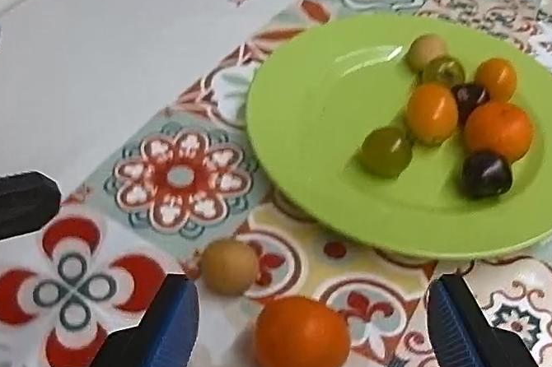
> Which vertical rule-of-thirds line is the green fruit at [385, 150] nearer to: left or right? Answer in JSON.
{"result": "right"}
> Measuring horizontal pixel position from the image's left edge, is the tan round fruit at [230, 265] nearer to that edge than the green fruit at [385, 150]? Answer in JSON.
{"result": "yes"}
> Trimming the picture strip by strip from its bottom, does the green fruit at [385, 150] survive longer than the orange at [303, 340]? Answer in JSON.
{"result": "yes"}
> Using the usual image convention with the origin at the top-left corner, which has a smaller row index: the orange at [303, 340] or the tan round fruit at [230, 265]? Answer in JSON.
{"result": "the tan round fruit"}
